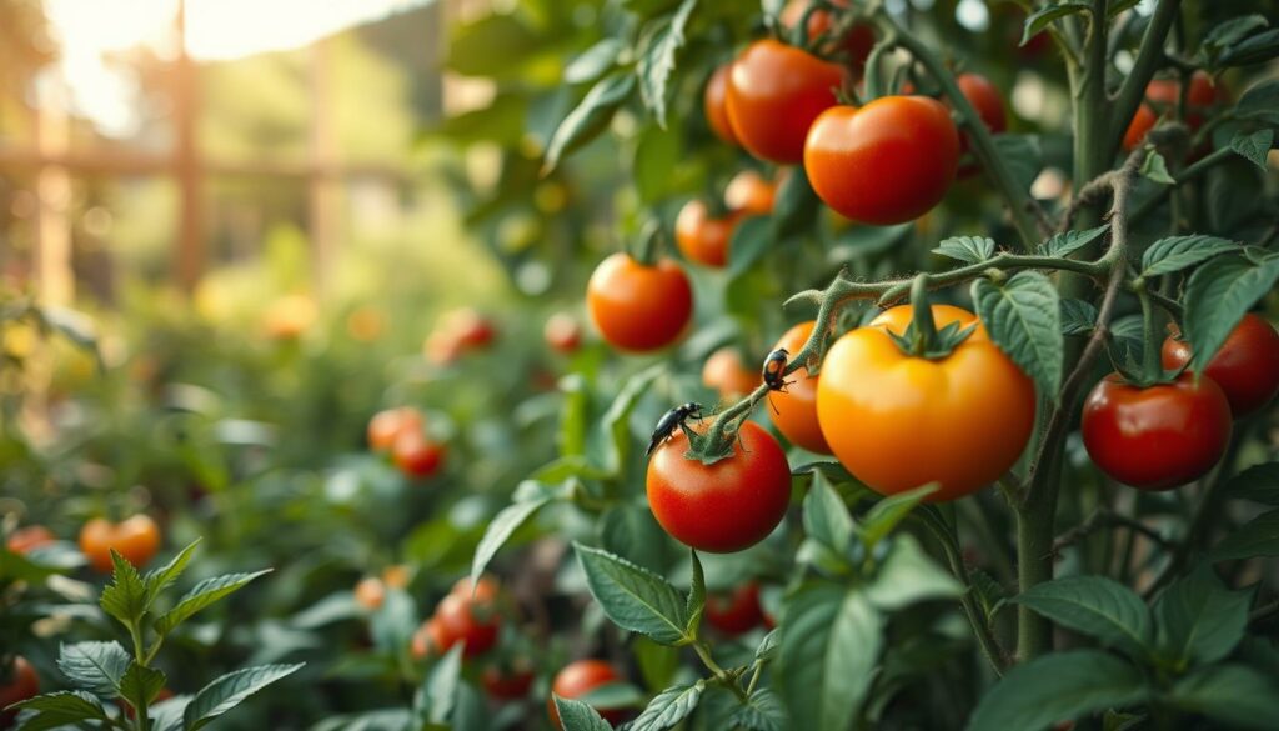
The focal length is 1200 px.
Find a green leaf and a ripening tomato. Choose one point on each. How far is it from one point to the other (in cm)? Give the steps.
Green leaf: pixel (1094, 610), depth ~ 48.1 cm
Ripening tomato: pixel (922, 407), depth ~ 44.2 cm
Difference across the image ~ 11.4 cm
Depth difference = 48.1 - 44.2 = 3.9 cm
Total distance = sqrt(difference across the image**2 + depth difference**2) = sqrt(11.4**2 + 3.9**2) = 12.0 cm
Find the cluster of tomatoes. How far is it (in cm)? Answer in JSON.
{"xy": [406, 440], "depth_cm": 116.9}
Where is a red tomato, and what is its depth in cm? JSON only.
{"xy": [883, 158], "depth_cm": 53.7}
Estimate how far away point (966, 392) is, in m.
0.44
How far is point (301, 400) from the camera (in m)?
1.52
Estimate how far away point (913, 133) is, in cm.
53.7
